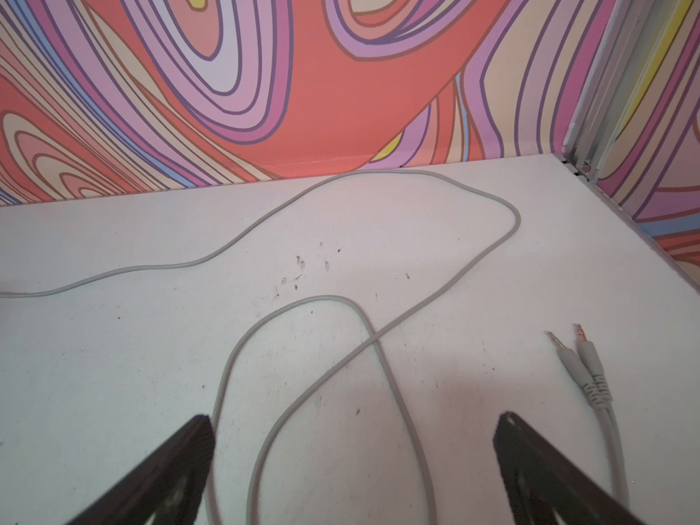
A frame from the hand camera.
(1) Which sits closer to the camera, the surface at (16,240) or the surface at (547,488), in this frame?
Solution: The surface at (547,488)
(2) Please tell me whether the surface at (212,249) or the surface at (584,255) is farther from the camera.
Solution: The surface at (212,249)
(3) From where this photo was taken, how far away is the surface at (190,204)?
Solution: Roughly 380 mm
(4) Please determine how far apart the surface at (190,204) and the surface at (212,249) are.
Solution: Roughly 108 mm
(5) Give the depth of the surface at (86,94) relative to the camera.
Solution: Roughly 379 mm
